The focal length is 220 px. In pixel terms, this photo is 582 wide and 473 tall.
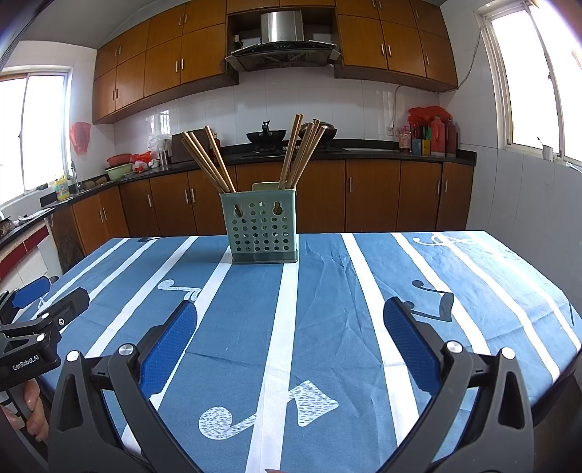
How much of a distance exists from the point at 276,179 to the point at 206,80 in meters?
1.103

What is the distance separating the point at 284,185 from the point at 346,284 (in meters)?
0.198

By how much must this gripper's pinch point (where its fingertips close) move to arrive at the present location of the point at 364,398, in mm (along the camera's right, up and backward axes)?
(74, -129, -47)

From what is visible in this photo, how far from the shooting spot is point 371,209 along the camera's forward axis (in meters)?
1.600

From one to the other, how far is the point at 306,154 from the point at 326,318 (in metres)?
0.247

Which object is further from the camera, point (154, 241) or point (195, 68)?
point (195, 68)

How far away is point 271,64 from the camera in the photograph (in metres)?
1.560

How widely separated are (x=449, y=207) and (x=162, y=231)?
245.8 cm

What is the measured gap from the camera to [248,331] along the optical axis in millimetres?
276

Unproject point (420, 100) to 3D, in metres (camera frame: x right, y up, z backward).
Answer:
(1.319, 1.385, -1.698)

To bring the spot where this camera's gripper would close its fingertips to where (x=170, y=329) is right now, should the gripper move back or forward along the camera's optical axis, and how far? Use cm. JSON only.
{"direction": "back", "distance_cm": 4.7}

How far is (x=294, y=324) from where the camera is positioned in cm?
28.6

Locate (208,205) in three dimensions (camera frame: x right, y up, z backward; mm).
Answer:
(-623, 237, -1625)

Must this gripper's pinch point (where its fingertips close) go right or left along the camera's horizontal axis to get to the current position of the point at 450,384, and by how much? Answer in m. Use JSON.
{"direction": "right", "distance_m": 0.049}

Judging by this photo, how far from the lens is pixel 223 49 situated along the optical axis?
129.6cm

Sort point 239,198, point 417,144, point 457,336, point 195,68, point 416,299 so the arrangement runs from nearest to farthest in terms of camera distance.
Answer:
point 457,336 < point 416,299 < point 239,198 < point 195,68 < point 417,144

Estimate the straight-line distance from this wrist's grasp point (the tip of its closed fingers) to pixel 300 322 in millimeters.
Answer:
181

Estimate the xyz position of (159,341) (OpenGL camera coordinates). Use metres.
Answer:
(-0.053, -0.042, -0.072)

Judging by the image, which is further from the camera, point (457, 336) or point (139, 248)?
point (139, 248)

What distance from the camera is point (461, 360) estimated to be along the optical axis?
0.176ft

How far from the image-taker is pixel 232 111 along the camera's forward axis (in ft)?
6.106

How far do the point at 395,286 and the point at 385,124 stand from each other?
203.4 centimetres

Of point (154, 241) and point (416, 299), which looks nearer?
point (416, 299)

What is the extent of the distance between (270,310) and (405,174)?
5.116 ft

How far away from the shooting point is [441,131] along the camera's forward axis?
4.766 ft

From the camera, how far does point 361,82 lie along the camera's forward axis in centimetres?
169.3

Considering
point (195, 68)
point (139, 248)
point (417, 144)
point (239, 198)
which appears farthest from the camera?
point (417, 144)
